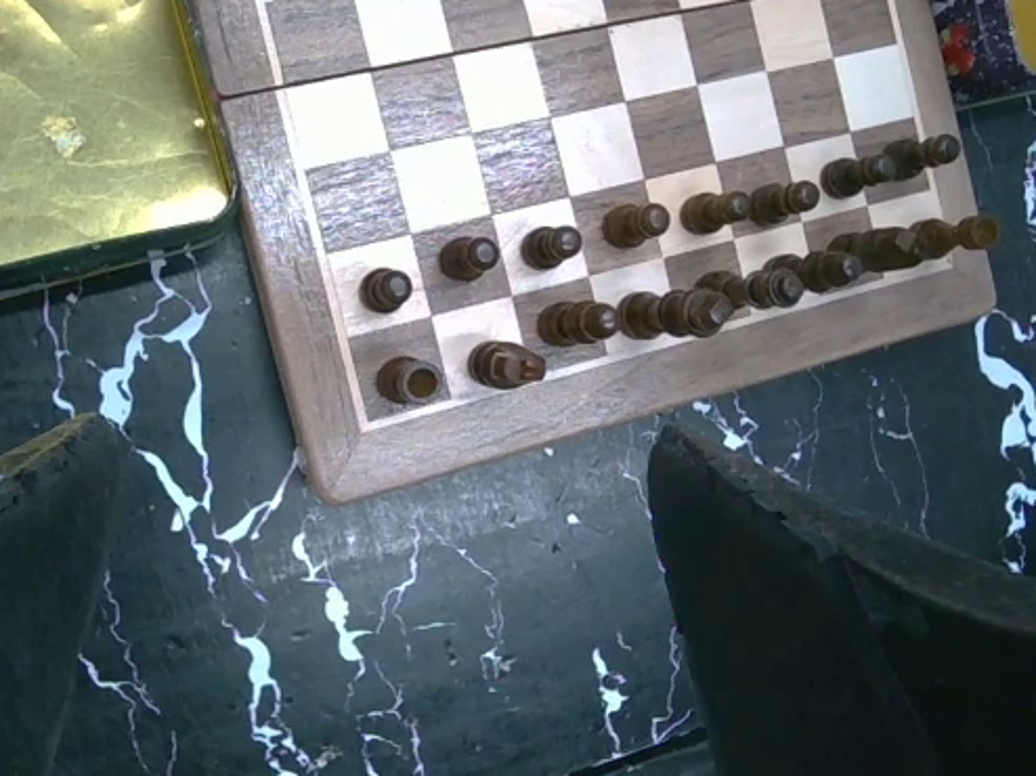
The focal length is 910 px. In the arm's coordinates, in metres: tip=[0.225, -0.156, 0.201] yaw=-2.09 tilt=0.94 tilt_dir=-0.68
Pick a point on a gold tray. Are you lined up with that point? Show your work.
Gold tray: pixel (61, 156)
Going straight down, the gripper lands at: (274, 403)
Error right in the image ≈ -0.076 m
Error up in the image ≈ 0.086 m
Image right, in the arm's axes = (cos(yaw), sin(yaw)) = (cos(-2.09), sin(-2.09)) = (-0.496, -0.868)
Image up, in the arm's axes = (-sin(yaw), cos(yaw)) = (0.868, -0.496)
Move = error right × image right + error up × image up = -0.076 × (-0.496, -0.868) + 0.086 × (0.868, -0.496) = (0.112, 0.023) m
New position = tip + move = (0.225, -0.156) + (0.112, 0.023) = (0.337, -0.133) m
Distance to move = √(0.112² + 0.023²) = 0.114 m
Lined up (within 0.02 m)? 0.114 ≥ 0.02, so no
